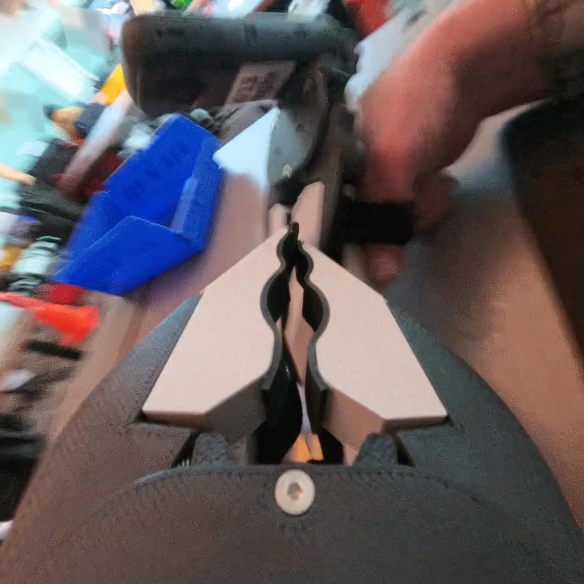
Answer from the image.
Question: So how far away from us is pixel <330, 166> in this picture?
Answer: Estimated at 14 centimeters.

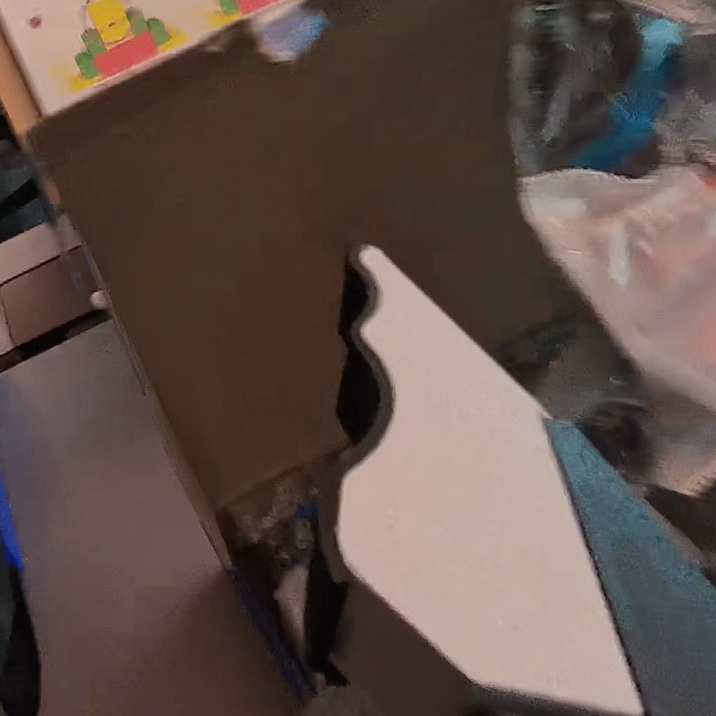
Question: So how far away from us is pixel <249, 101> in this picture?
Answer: Estimated at 24 centimeters.

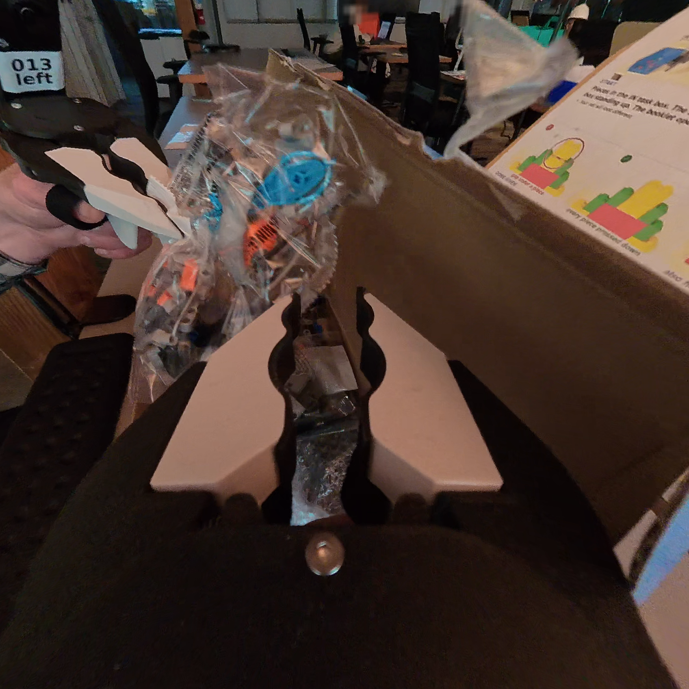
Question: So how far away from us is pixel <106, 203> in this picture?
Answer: Estimated at 20 centimeters.

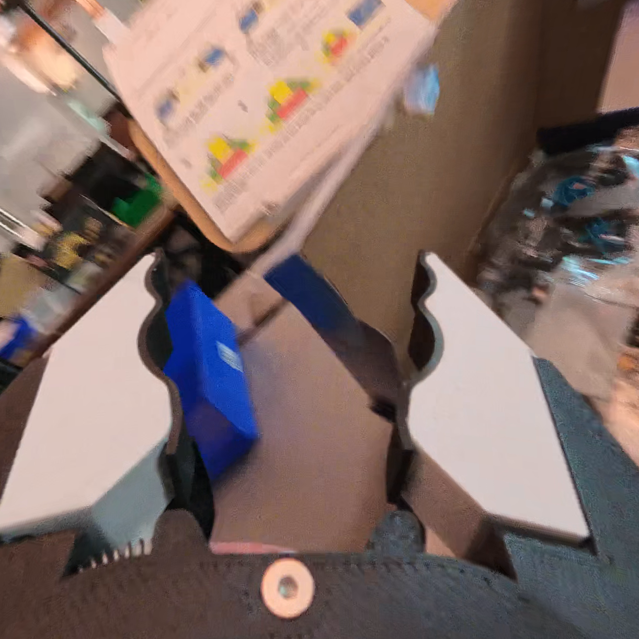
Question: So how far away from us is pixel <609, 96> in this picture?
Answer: Estimated at 46 centimeters.

